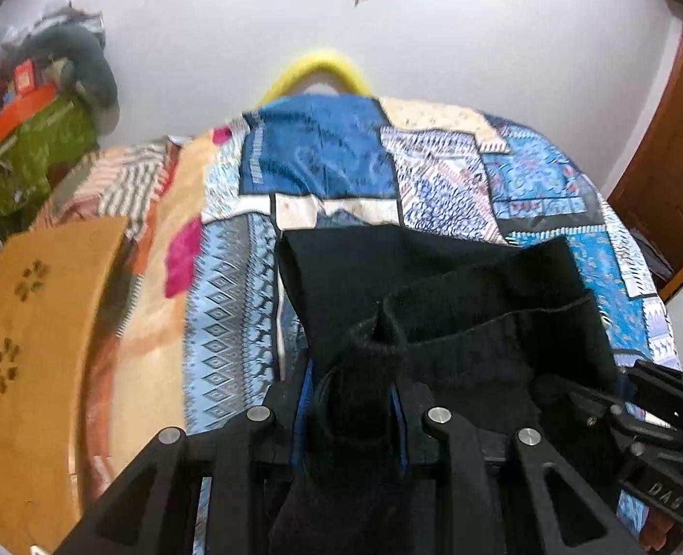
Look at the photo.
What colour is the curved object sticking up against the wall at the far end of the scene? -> The curved object is yellow.
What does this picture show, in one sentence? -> Black gripper jaws hold up a piece of dark fabric above a bed with a patchwork cover, with a wooden board to the left and a pale wall behind.
What distance is the spot at pixel (314,185) from the camera at? (in mm) -> Roughly 330 mm.
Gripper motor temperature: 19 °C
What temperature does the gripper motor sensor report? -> The gripper motor sensor reports 19 °C.
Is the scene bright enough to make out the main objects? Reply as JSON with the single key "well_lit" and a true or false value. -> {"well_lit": true}
Is the bed at (446,184) located more distant from the camera compared to the spot at pixel (523,56)? -> nope
How far away does the spot at pixel (413,520) sit from the point where this was shot? (in mm) -> The spot at pixel (413,520) sits about 98 mm away.
